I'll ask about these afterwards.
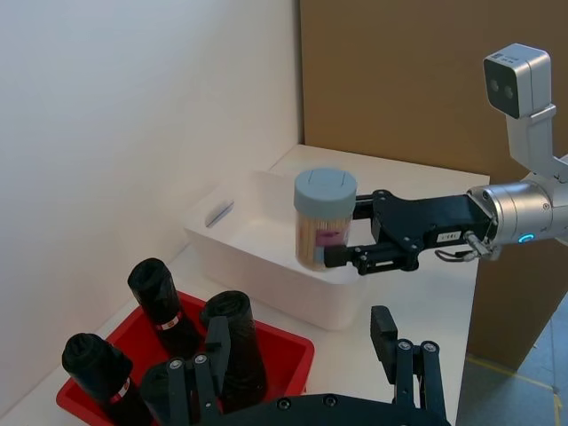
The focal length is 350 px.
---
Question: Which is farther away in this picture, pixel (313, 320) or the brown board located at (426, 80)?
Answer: The brown board located at (426, 80).

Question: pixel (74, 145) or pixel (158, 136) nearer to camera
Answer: Pixel (74, 145).

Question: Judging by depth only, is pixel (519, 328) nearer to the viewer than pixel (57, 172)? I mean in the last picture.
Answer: No.

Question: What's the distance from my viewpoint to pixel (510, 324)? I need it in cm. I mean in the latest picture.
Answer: 97.8 cm.

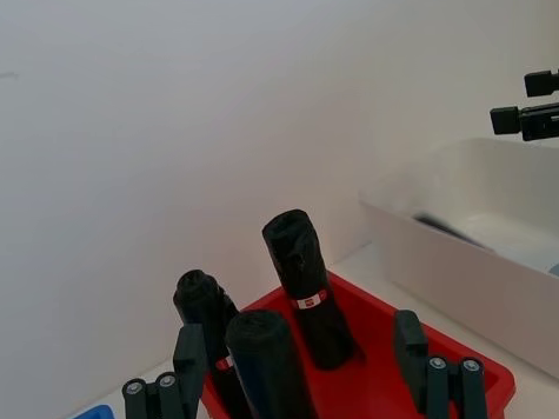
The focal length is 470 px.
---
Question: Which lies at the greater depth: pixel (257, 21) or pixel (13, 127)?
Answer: Pixel (257, 21).

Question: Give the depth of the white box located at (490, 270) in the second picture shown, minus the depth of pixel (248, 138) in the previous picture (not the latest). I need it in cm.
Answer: -40.6 cm.

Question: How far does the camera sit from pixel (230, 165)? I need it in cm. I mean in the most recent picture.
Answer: 53.4 cm.

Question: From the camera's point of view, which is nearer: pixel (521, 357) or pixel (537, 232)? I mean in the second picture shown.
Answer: Pixel (521, 357).

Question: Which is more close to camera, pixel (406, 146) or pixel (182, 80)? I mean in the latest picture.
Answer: Pixel (182, 80).

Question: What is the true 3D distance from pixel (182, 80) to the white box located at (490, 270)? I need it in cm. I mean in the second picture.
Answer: 34.8 cm.

